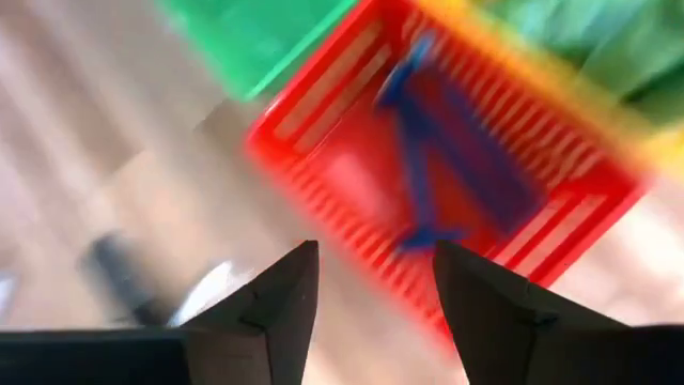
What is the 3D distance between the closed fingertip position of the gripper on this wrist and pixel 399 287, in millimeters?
64

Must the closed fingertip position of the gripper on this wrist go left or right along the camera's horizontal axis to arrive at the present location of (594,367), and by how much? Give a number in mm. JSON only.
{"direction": "right", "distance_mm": 23}

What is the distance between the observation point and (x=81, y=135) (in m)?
0.267

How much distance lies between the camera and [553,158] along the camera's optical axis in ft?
0.590

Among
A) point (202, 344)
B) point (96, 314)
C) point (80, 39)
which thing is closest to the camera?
point (202, 344)

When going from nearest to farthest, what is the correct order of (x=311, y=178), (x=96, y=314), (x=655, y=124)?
(x=655, y=124) → (x=311, y=178) → (x=96, y=314)

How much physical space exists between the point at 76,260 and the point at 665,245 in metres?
0.388

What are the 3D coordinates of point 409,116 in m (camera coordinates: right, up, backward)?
(0.037, 0.046, -0.211)

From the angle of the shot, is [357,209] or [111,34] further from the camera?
[111,34]

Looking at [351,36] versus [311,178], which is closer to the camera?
[351,36]

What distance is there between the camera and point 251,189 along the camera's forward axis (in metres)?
0.237

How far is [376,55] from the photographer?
0.202 m

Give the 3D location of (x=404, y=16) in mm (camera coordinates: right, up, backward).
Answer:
(28, 89, -175)

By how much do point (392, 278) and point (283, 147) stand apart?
9.6 centimetres

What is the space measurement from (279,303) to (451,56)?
6.10 inches

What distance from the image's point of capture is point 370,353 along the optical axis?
0.215m

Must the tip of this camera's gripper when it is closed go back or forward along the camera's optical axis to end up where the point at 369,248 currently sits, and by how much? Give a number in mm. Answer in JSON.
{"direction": "forward", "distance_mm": 73}

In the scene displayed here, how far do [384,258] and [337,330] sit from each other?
0.068 metres

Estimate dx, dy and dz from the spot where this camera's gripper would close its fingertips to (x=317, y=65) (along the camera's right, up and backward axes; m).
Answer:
(-0.026, 0.082, -0.065)

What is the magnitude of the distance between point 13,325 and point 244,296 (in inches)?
12.62

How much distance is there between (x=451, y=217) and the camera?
209 millimetres

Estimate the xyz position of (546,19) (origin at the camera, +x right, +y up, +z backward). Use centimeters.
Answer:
(10.6, 9.3, -18.5)

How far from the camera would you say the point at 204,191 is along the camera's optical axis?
244mm

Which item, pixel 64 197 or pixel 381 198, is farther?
pixel 64 197

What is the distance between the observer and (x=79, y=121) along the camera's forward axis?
0.268 meters

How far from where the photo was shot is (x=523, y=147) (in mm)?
192
